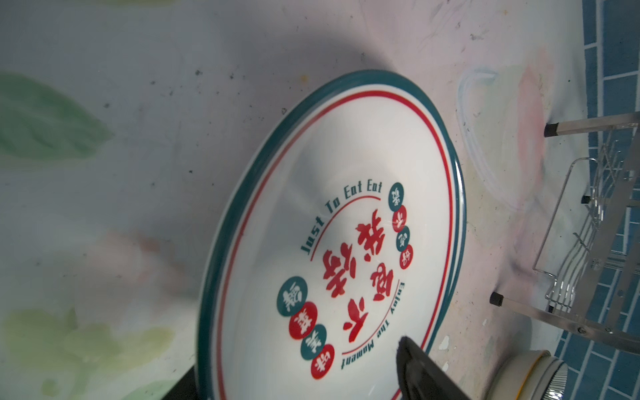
Q: Is the plate at (336, 256) positioned less than 2cm from the arm's fingertips?
A: Nope.
